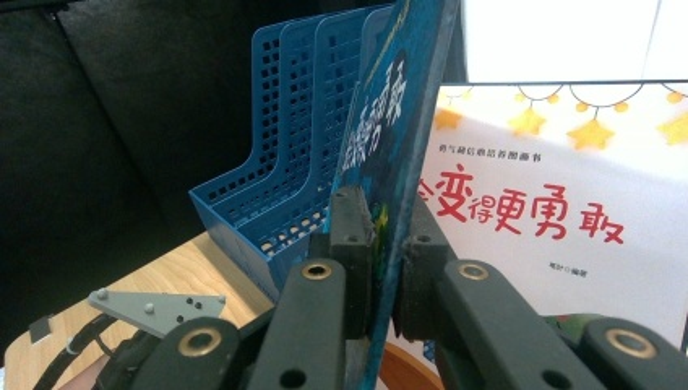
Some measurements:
Between the spot at pixel (244, 140) and the spot at pixel (315, 298), the nearer to the camera turns out to be the spot at pixel (315, 298).
Checking the spot at pixel (91, 187) against the spot at pixel (182, 158), the one with less depth is the spot at pixel (91, 187).
The spot at pixel (130, 176) and the spot at pixel (182, 158) sit about seventeen centimetres from each other.
The distance between the lens and the spot at pixel (187, 140) is one hundred twenty-two centimetres.
The distance from the camera to the spot at pixel (39, 356) comes out to forty-two centimetres.
The camera is separated from the spot at pixel (130, 176) by one hundred twelve centimetres.
